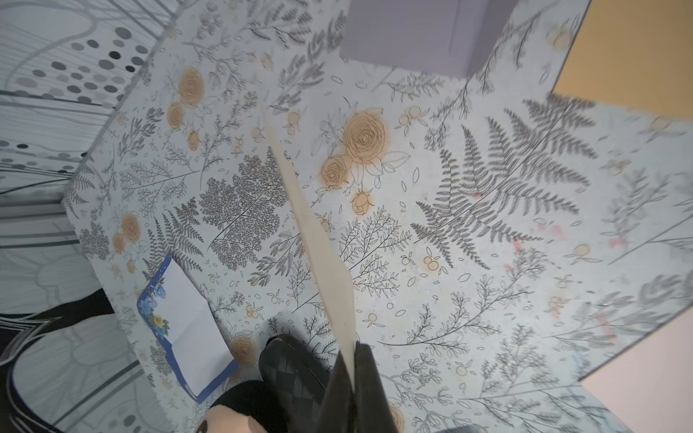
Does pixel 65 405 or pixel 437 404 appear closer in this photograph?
pixel 437 404

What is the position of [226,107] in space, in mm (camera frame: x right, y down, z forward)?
(-138, -115, 272)

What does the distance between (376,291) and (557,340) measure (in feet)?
0.48

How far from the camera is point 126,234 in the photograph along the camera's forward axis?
360 millimetres

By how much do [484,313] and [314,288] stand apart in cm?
16.2

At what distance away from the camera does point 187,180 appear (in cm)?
30.5

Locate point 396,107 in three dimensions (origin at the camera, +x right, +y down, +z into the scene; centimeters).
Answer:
(4.0, -8.9, 21.2)

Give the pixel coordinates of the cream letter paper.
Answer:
(307, 224)

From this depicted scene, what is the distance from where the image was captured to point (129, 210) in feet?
1.15

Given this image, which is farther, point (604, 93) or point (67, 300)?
point (67, 300)

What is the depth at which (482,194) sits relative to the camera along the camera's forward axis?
198 mm

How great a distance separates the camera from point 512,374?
0.21 m

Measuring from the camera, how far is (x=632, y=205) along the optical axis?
0.17 meters

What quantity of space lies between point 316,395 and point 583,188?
0.916 ft

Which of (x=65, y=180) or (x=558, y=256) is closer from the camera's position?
(x=558, y=256)

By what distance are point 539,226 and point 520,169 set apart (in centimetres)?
4.4

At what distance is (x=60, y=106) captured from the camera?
323 millimetres

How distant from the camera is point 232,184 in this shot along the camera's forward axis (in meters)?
0.28
